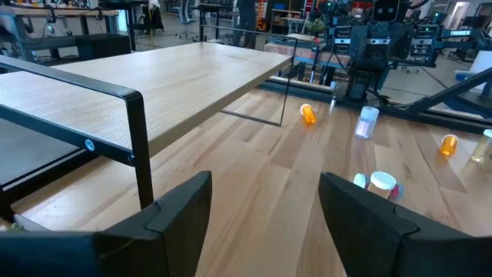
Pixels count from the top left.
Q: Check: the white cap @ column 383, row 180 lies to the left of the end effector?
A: no
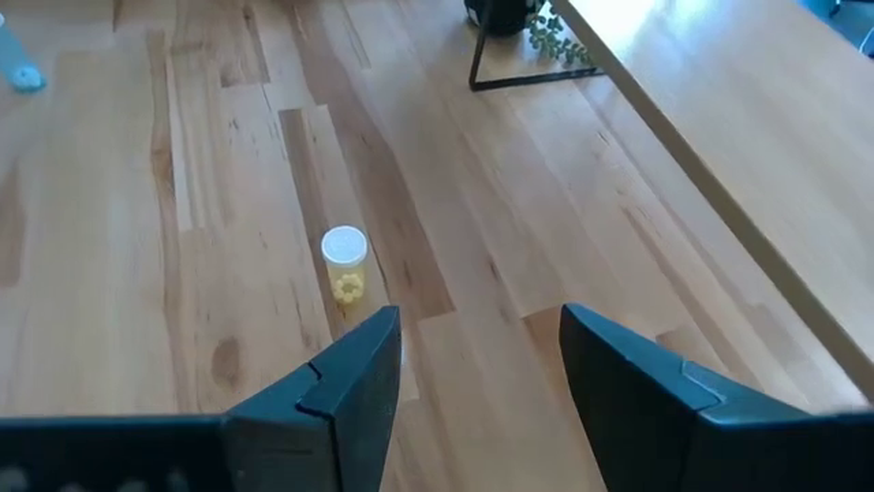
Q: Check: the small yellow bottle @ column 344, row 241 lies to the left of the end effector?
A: yes
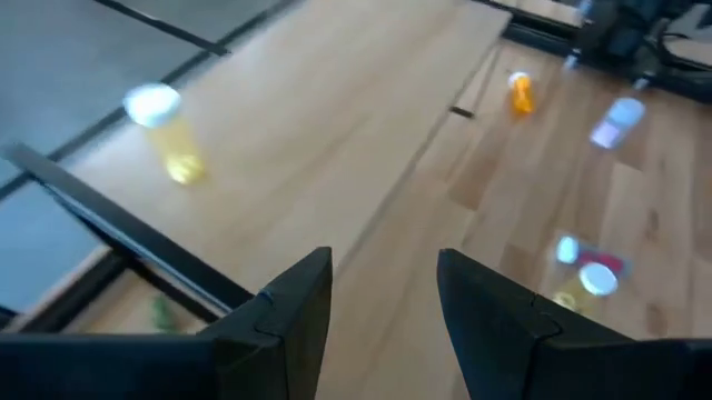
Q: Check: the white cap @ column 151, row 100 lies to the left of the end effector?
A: yes
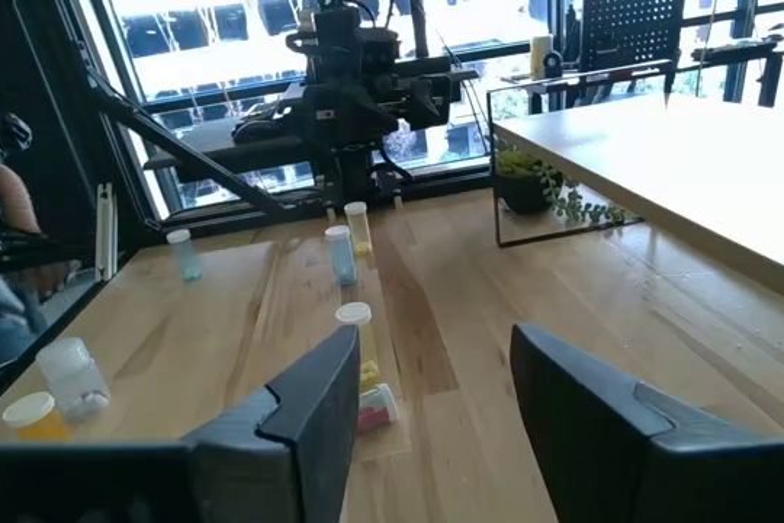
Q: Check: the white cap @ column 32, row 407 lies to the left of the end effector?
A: yes
